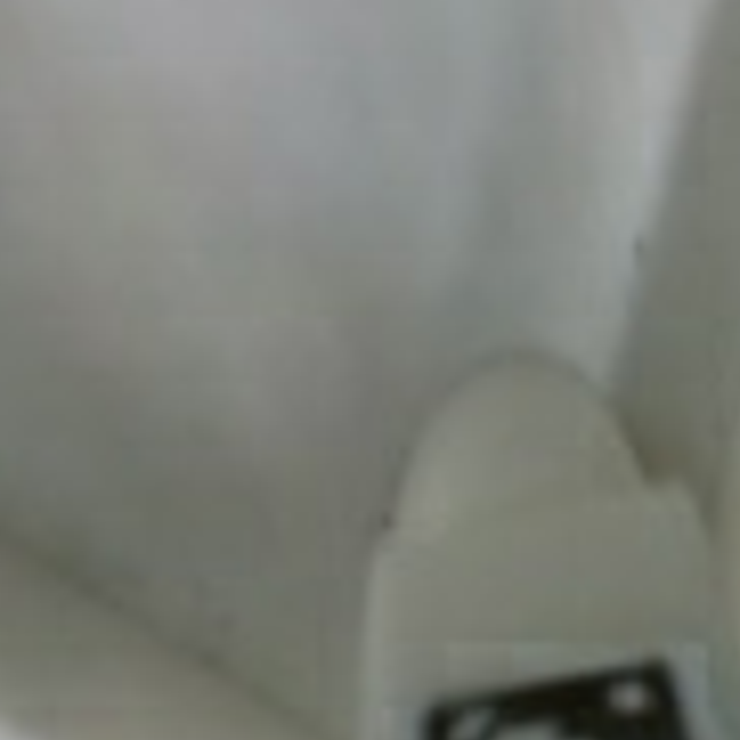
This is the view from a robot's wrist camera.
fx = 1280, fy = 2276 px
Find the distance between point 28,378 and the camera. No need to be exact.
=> 15cm
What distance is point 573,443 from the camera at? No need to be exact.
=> 14cm
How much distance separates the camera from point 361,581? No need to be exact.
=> 15cm
